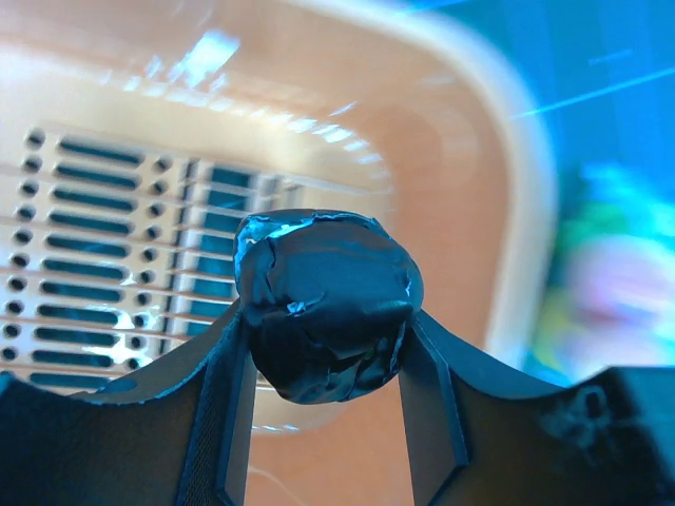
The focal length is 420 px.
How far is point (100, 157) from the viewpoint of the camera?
0.889 ft

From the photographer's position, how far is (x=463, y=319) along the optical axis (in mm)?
222

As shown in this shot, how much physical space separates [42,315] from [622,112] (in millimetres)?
511

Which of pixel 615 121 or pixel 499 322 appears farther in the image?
pixel 615 121

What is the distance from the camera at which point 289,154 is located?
0.981ft

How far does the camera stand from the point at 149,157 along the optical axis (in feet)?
0.913

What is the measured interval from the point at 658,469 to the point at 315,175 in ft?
0.948

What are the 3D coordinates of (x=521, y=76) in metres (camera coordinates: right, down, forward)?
(0.160, -0.156, 0.358)

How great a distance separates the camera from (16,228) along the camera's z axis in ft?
0.865

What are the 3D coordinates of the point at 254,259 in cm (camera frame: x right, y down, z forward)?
(-2.3, 0.1, 11.2)

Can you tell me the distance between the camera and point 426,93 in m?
0.198

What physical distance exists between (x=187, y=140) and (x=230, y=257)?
0.086 meters

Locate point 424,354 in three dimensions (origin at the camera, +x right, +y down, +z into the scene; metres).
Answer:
(0.019, 0.022, 0.091)

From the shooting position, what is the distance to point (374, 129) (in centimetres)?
27.3

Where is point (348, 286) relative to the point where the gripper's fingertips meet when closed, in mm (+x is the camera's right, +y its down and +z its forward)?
(6, -10, -45)

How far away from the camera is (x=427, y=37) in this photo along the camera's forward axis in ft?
0.529

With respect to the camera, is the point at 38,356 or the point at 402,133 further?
the point at 38,356

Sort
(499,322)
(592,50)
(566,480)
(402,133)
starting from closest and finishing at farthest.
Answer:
(566,480) < (499,322) < (402,133) < (592,50)

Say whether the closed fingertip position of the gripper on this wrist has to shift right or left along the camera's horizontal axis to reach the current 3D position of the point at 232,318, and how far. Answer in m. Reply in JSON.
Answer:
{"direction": "left", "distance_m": 0.026}

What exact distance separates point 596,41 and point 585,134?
0.082 meters

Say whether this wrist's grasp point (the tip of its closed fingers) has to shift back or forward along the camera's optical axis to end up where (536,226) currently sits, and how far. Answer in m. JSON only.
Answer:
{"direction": "forward", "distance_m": 0.040}

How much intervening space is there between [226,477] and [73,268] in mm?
275

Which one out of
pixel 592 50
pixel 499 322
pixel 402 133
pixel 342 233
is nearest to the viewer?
pixel 342 233

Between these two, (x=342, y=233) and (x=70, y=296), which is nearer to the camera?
(x=342, y=233)

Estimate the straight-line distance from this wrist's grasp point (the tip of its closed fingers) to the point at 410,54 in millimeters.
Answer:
110

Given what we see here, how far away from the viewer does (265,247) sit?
112 millimetres

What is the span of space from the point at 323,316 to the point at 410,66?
13.2 centimetres
